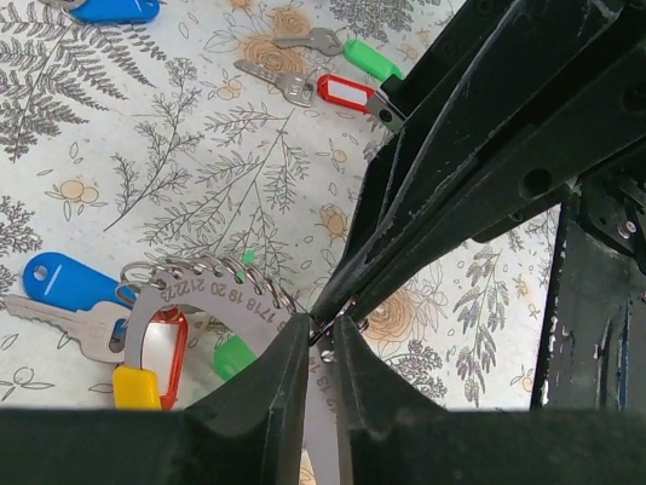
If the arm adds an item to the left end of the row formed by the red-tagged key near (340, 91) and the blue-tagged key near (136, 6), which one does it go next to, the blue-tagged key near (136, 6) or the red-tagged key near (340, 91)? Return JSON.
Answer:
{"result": "the blue-tagged key"}
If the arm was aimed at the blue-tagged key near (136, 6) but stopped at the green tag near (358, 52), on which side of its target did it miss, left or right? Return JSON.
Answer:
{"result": "right"}
